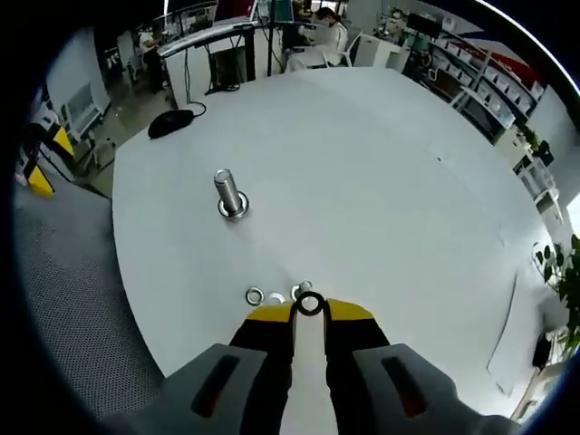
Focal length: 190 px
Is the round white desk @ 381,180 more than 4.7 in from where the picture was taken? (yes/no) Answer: yes
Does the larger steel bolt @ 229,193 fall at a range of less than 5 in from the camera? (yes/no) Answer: no
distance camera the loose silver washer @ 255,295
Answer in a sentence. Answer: Judging by eye, the loose silver washer @ 255,295 is 7.1 in from the camera.
